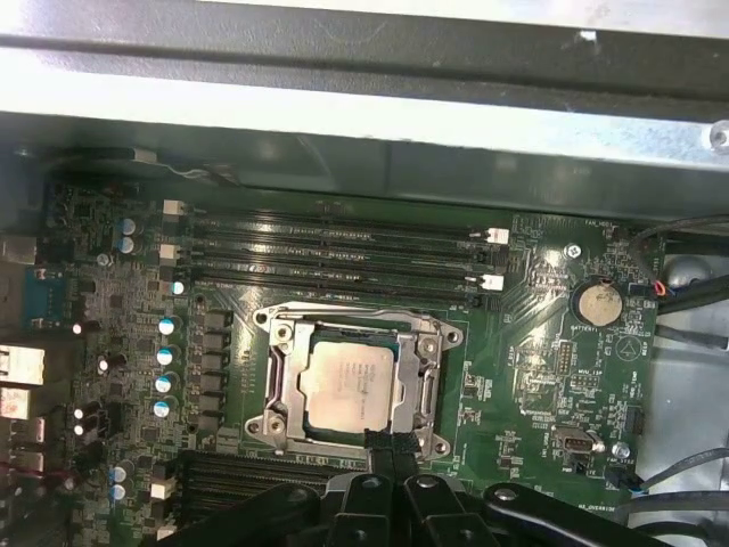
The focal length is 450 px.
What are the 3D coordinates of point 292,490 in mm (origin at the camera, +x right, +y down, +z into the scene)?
(-18, 51, 109)

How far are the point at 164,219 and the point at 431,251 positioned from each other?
12.6 centimetres

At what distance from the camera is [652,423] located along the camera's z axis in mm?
233

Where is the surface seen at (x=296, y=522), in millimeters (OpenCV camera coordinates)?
(-15, 55, 102)

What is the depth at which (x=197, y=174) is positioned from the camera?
206 mm

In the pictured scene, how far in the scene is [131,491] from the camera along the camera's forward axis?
23.3cm

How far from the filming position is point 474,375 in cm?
22.3

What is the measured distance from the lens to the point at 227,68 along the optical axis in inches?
2.76

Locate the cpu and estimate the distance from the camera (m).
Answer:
[347, 386], 0.218 m

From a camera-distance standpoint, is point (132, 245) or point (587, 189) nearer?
point (587, 189)

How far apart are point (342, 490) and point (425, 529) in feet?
0.084

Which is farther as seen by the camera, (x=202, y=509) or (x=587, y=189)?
(x=202, y=509)

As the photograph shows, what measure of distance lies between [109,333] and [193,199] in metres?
0.082

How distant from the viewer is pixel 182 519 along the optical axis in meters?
0.225

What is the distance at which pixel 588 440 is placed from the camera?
0.209 meters

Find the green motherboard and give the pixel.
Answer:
(524, 343)

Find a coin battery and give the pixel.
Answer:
(595, 301)

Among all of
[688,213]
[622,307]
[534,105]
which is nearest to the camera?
[534,105]

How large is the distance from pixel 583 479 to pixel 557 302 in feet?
0.296

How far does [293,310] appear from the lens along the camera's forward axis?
22.1cm
